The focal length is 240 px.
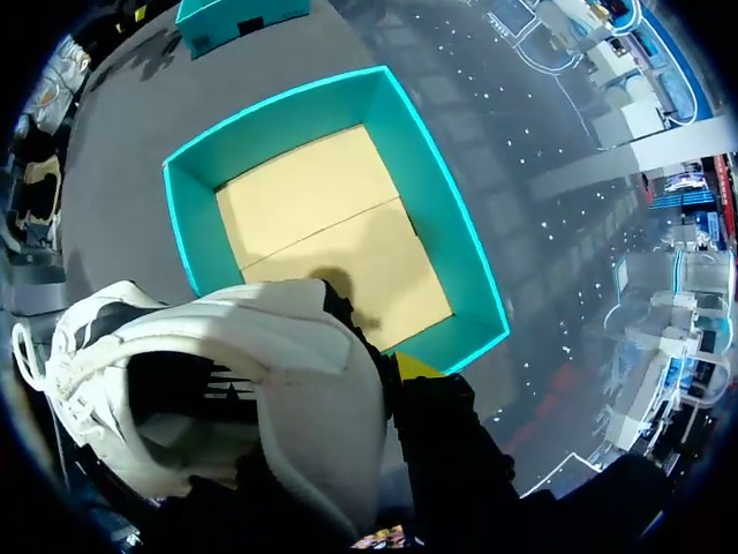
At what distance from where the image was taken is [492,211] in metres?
0.408

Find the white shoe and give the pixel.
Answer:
(232,369)

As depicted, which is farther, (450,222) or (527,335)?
(527,335)

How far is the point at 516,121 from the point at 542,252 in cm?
30.2

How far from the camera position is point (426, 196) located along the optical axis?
0.987 feet

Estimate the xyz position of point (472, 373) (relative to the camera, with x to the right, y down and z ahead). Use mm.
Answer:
(187, 204, 408)

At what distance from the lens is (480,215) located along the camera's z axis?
1.323 feet

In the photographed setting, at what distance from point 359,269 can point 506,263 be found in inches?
10.90

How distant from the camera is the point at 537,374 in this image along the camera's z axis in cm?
43.8

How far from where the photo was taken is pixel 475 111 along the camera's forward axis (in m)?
0.401

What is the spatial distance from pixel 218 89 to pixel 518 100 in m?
0.677

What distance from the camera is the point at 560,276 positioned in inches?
17.35

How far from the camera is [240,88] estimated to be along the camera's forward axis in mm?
330

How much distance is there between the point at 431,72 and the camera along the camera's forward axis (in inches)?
15.19

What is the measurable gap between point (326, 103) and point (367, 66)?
21.7cm

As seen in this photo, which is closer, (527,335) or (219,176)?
(219,176)

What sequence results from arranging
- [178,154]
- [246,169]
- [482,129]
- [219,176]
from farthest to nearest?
1. [482,129]
2. [246,169]
3. [219,176]
4. [178,154]

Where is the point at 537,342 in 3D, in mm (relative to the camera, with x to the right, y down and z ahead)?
(362, 168, 434)
